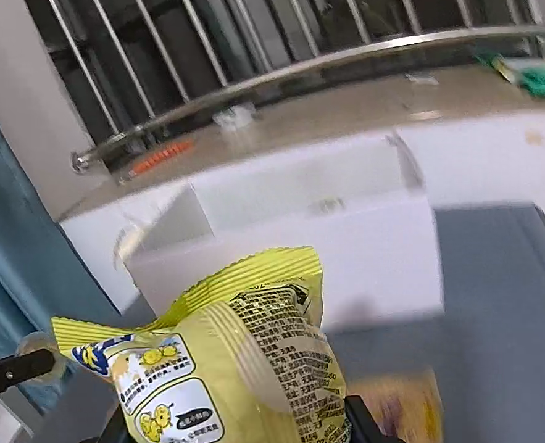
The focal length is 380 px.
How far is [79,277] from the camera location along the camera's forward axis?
747 millimetres

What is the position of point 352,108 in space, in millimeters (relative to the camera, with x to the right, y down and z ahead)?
(145, -209, 659)

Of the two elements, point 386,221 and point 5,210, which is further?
point 5,210

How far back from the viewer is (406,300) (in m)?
0.318

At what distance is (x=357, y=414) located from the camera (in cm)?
9.2

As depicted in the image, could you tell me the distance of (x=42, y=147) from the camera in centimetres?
80.2

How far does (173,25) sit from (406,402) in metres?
1.046

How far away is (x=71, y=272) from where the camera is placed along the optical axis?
28.78 inches

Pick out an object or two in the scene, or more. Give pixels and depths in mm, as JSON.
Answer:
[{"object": "white box", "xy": [381, 261], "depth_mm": 304}, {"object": "yellow snack bag", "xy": [239, 416], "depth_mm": 79}]

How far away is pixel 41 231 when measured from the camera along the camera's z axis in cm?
68.1

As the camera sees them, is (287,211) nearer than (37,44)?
Yes

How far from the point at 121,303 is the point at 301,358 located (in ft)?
2.657

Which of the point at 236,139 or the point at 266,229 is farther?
the point at 236,139

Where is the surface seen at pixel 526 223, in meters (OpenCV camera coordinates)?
(0.311, -0.016, 0.393)

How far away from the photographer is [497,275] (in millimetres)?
332

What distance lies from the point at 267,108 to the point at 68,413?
33.43 inches

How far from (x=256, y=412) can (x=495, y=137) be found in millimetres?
490

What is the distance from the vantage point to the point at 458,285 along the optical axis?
1.111 feet
